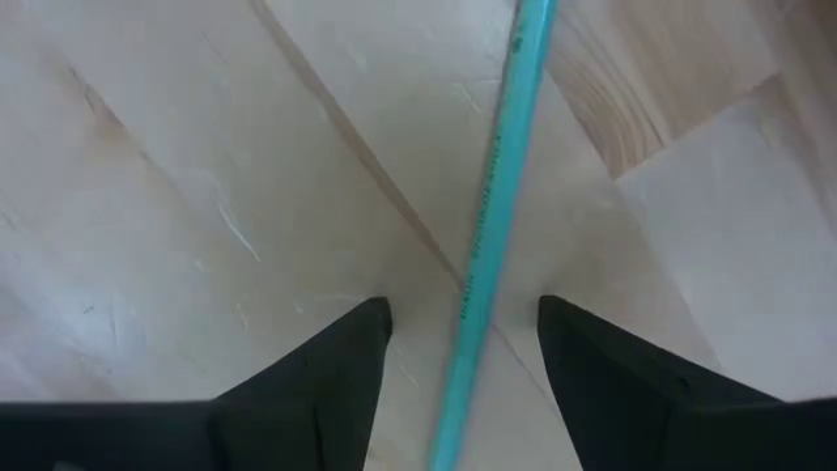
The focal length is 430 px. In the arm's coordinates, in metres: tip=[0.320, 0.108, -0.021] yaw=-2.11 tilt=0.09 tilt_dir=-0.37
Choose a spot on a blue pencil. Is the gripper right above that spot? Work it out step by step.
Blue pencil: pixel (492, 229)
Where the gripper would land: (460, 310)
Error right in the image ≈ 0.007 m
Error up in the image ≈ 0.024 m
Image right, in the arm's axes = (cos(yaw), sin(yaw)) = (cos(-2.11), sin(-2.11)) = (-0.513, -0.858)
Image up, in the arm's axes = (-sin(yaw), cos(yaw)) = (0.858, -0.513)
Move = error right * image right + error up * image up = 0.007 * (-0.513, -0.858) + 0.024 * (0.858, -0.513) = (0.017, -0.018) m
Goal = tip + move = (0.320, 0.108) + (0.017, -0.018) = (0.337, 0.090) m
Length of the move = sqrt(0.017^2 + (-0.018)^2) = 0.025 m
Lined up (within 0.02 m)? 0.025 >= 0.02, so no
